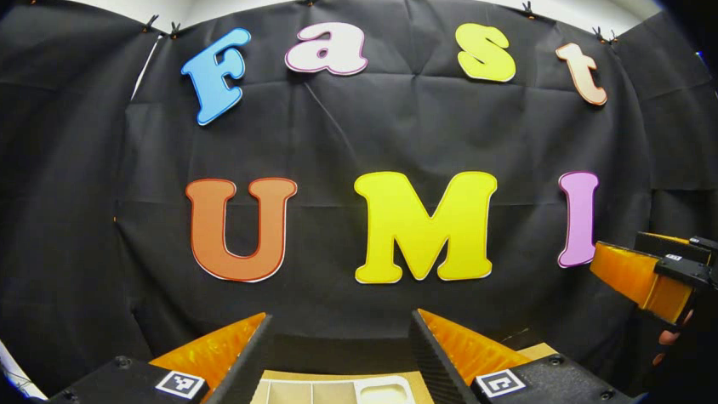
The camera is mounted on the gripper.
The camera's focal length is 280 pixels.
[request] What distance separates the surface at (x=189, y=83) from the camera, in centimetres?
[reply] 58.8 centimetres
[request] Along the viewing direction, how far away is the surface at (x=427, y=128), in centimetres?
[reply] 57.6 centimetres
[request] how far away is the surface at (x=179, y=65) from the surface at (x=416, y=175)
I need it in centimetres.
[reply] 78.7 centimetres
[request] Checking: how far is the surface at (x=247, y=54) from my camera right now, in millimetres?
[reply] 587 millimetres
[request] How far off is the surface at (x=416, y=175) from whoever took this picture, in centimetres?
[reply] 57.3 centimetres
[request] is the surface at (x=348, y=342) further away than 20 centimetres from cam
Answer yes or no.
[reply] yes
